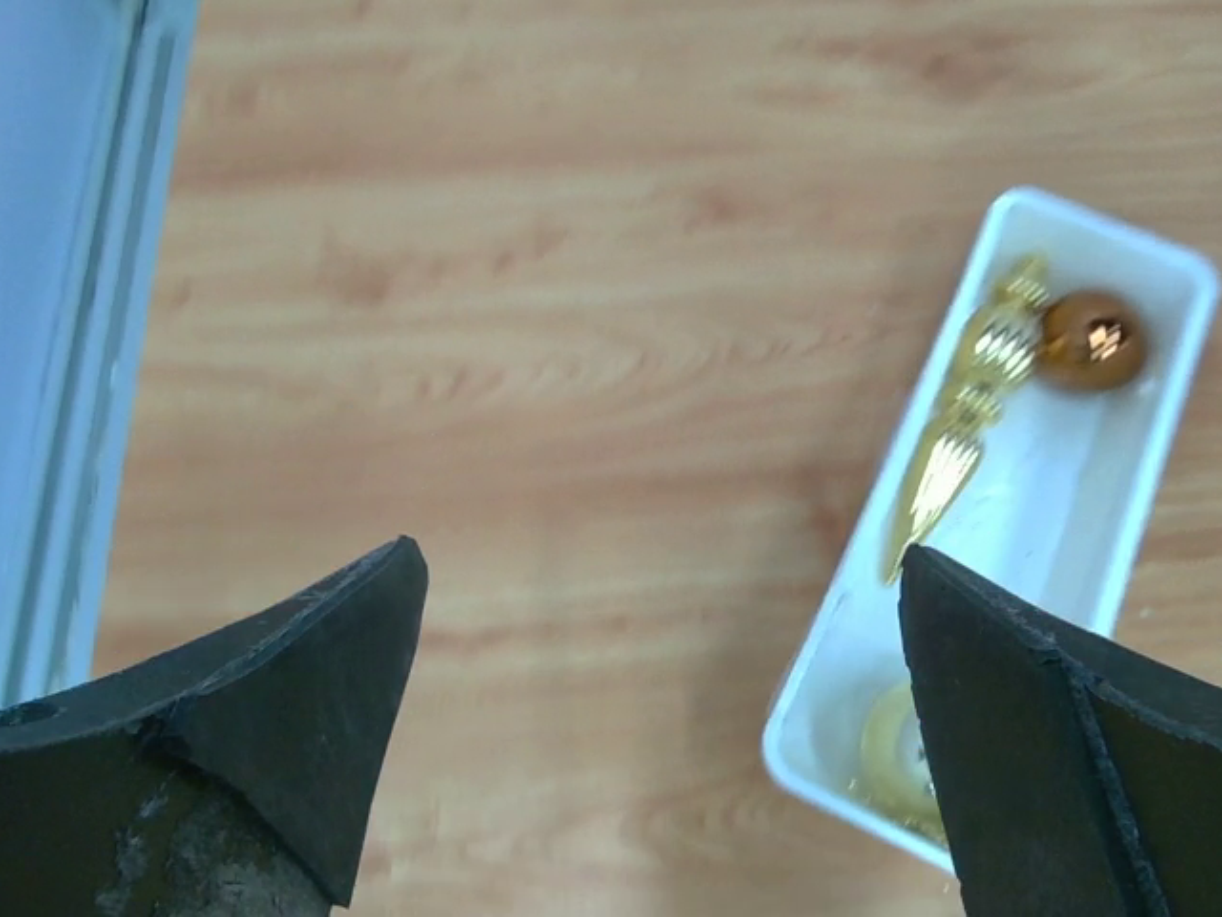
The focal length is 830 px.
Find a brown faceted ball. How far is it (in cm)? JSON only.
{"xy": [1093, 329], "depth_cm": 35.7}
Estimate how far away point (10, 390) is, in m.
0.407
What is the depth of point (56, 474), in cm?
39.5
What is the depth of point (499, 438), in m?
0.384
